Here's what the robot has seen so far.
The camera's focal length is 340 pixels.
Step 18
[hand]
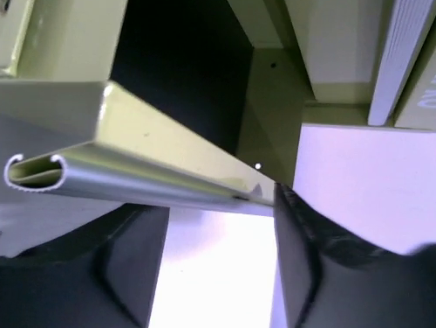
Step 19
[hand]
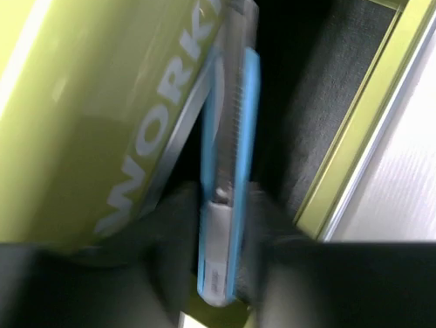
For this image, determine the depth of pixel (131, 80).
About 8.6 centimeters from the camera.
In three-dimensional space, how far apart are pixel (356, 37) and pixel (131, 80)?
Around 21.4 centimeters.
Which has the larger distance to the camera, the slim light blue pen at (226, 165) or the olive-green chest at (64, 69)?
That would be the slim light blue pen.
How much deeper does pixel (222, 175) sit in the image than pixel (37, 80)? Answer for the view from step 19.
Depth difference is 6.2 centimeters.
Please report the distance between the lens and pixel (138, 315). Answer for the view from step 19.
Depth: 6.7 centimeters.
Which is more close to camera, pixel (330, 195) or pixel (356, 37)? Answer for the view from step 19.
Pixel (330, 195) is closest.
